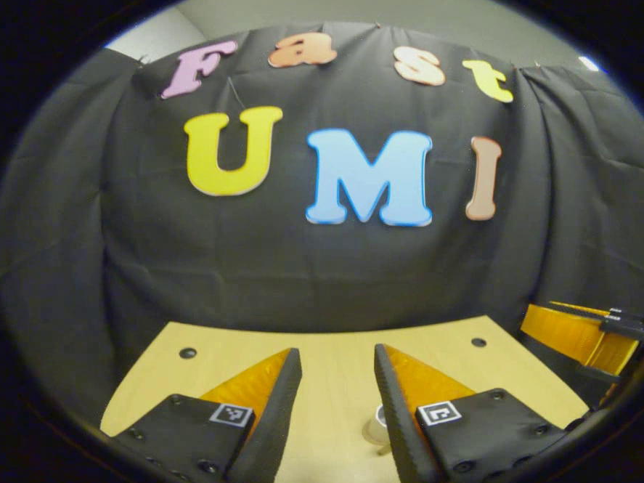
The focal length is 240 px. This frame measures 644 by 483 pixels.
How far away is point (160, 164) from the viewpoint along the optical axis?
0.526 metres

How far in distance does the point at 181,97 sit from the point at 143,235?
50.9 centimetres

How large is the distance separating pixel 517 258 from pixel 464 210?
0.302m

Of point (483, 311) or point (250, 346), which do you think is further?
point (483, 311)

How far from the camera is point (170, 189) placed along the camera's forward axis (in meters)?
0.546

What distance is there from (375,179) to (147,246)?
2.346 feet

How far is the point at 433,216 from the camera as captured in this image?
575 mm

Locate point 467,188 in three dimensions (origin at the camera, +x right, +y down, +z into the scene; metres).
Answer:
(0.402, -0.170, 0.530)

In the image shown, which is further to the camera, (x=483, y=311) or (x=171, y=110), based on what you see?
(x=483, y=311)

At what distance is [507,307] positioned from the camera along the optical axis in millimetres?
622

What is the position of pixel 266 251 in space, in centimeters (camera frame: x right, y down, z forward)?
(-14.9, 3.0, 59.7)

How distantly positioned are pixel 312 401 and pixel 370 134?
0.677 metres

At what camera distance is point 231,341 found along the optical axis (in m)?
0.480

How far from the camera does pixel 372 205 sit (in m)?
0.563

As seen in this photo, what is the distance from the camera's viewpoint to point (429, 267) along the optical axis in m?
0.619

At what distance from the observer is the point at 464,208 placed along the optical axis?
55.4 centimetres
